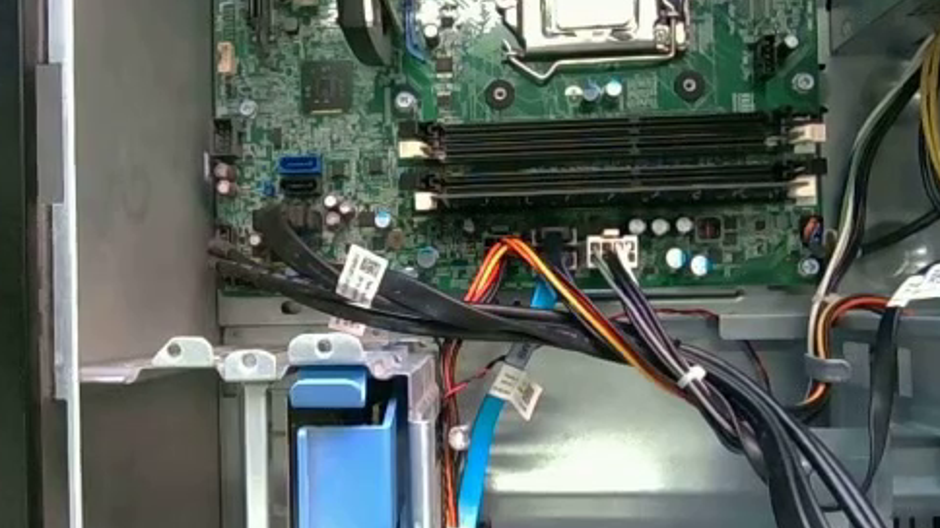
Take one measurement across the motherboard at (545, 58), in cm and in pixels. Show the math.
Actual size ≈ 24.4 cm
Endpoints: (214, 58), (818, 58)
Size in pixels = 818 - 214 = 604 px
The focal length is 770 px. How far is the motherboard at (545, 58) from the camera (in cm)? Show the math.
Distance = focal length × actual size / size in pixels = 770 × 24.4 / 604 = 31.1 cm
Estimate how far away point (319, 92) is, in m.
0.319
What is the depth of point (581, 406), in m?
0.325
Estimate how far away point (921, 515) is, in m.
0.298
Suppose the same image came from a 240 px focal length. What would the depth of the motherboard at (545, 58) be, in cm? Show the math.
Distance = focal length × actual size / size in pixels = 240 × 24.4 / 604 = 9.7 cm
